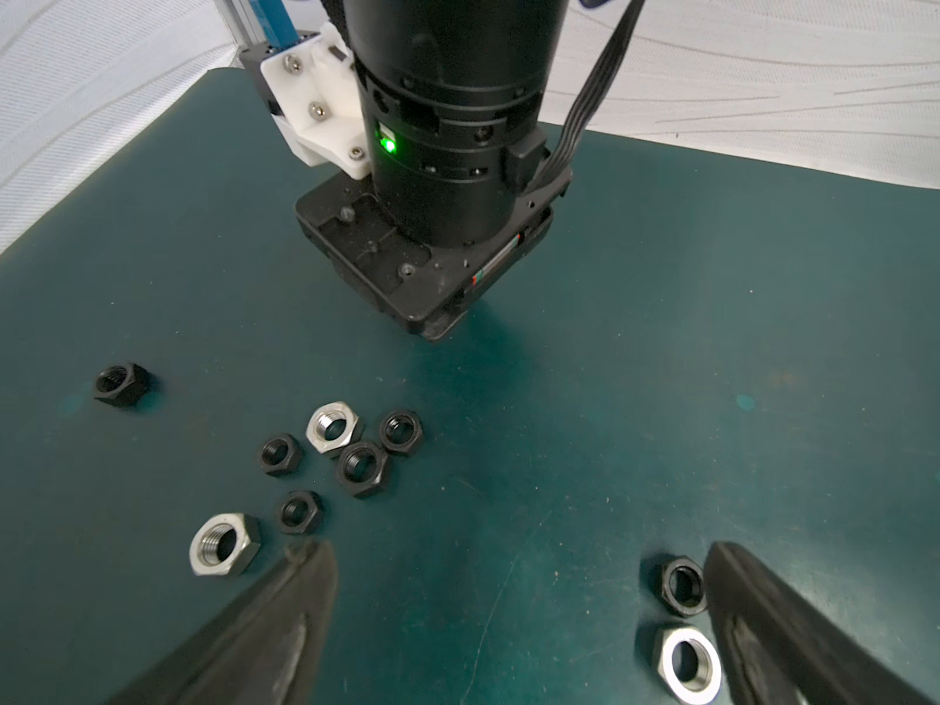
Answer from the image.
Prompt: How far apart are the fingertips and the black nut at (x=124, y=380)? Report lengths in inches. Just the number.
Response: 9.6

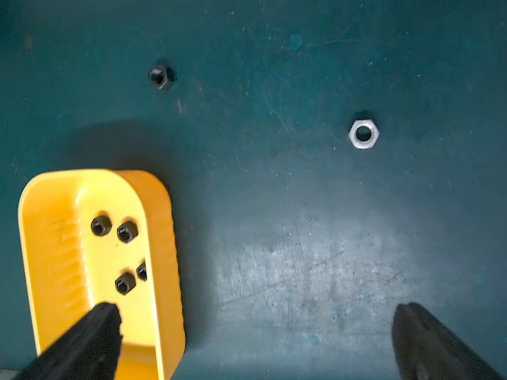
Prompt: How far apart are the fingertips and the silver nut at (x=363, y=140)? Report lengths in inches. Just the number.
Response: 9.0

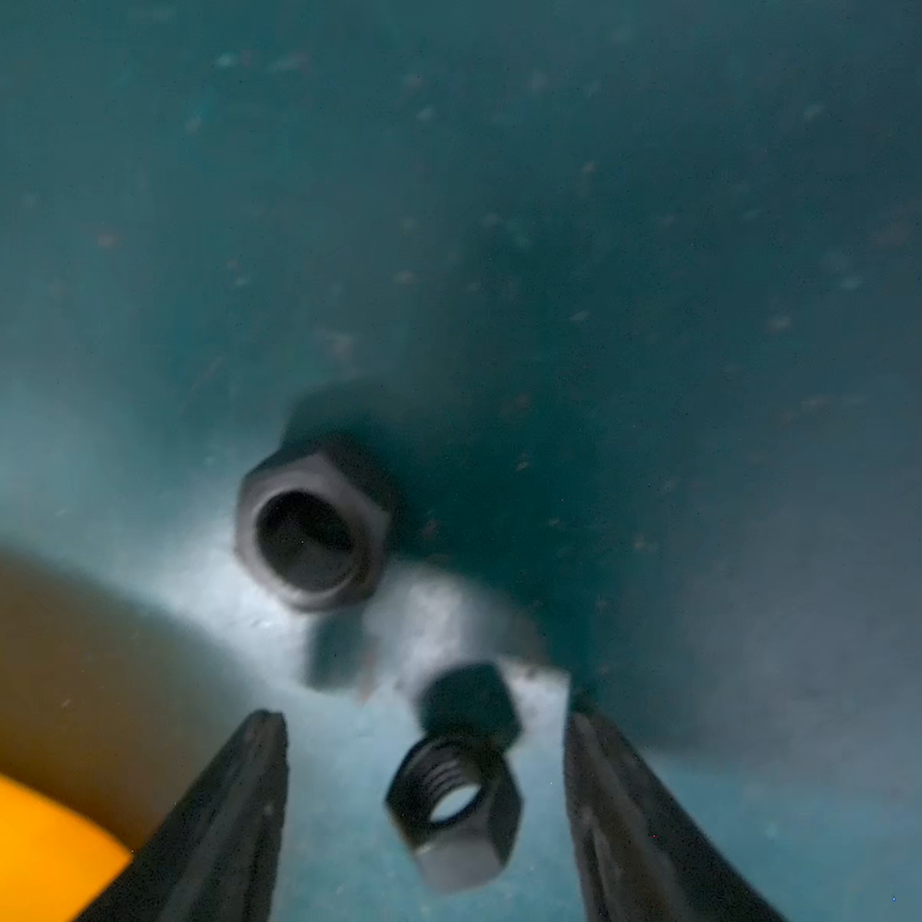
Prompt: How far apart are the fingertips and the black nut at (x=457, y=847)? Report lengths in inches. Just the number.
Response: 0.6

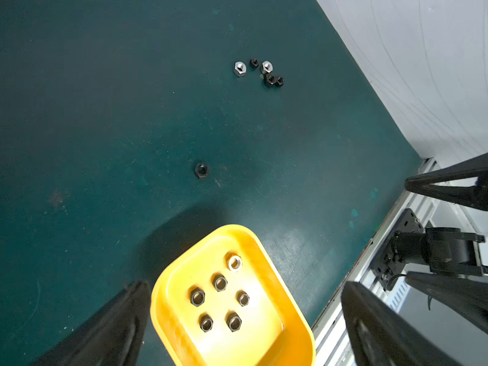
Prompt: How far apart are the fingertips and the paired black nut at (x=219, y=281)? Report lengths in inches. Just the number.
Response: 10.3

